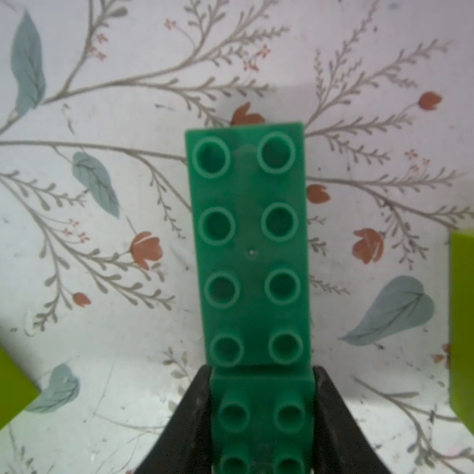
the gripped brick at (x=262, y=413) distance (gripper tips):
1.8 cm.
